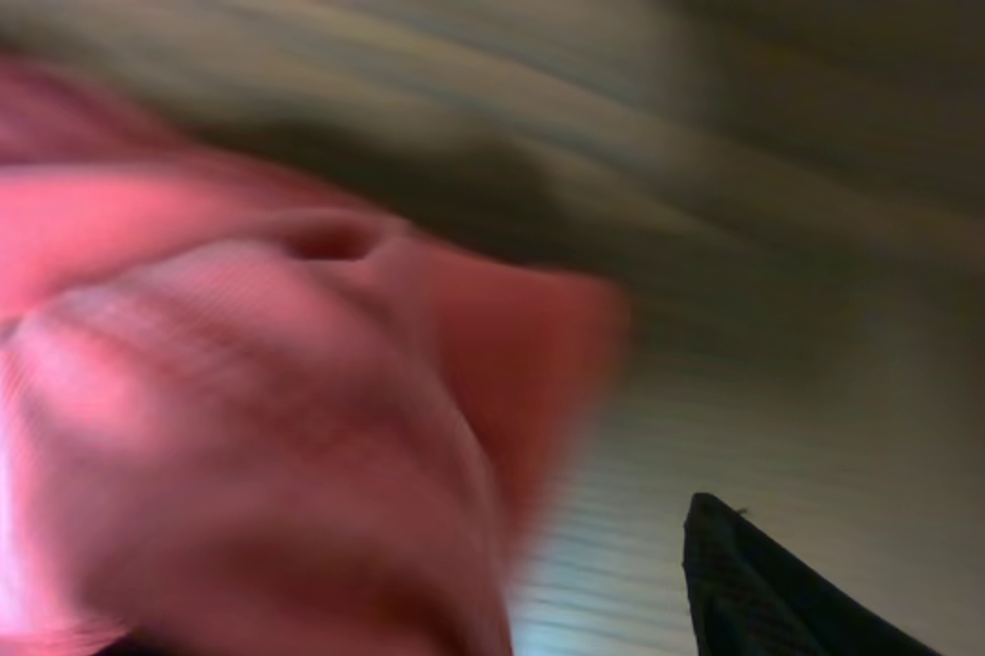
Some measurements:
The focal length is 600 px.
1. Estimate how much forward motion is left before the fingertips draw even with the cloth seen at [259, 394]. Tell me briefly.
About 2.8 cm, forward only.
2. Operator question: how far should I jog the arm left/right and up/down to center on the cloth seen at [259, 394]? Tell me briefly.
Move the gripper 4.8 cm left and 1.1 cm up.
